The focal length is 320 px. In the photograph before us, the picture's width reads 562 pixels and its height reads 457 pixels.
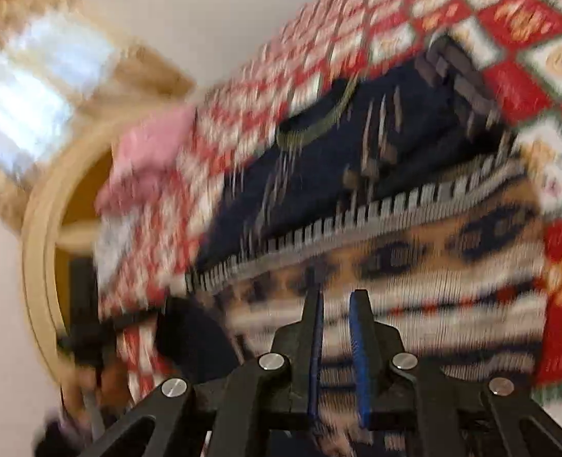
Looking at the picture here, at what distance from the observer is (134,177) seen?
1.140m

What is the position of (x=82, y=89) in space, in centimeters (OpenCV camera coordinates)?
(-120.9, -78.3, 147.6)

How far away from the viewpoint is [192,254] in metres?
0.529

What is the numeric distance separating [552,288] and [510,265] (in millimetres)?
32

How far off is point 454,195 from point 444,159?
0.034m

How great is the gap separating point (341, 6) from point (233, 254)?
864 mm

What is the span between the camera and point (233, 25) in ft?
6.034

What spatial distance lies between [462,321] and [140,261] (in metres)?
0.841

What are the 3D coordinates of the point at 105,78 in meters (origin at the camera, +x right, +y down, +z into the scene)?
(-1.121, -0.890, 1.592)

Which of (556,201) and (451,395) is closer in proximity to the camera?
(451,395)

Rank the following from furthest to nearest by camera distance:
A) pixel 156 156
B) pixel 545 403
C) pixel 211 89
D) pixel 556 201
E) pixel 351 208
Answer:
pixel 211 89 → pixel 156 156 → pixel 351 208 → pixel 556 201 → pixel 545 403

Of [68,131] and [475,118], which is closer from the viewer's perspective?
[475,118]

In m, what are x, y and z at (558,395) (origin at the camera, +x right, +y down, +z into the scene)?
(0.136, 0.089, 0.098)

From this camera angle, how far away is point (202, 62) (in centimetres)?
205.1

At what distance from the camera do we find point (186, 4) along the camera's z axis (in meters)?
1.742

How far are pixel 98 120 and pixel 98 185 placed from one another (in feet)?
1.254

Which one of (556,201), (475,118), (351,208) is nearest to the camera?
(556,201)

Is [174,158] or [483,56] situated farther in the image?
[174,158]

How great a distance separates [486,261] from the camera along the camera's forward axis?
0.146 metres

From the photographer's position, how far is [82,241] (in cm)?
128.1

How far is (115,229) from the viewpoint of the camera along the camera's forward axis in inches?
51.40

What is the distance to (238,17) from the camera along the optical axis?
179.1cm

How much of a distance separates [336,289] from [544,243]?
0.148m
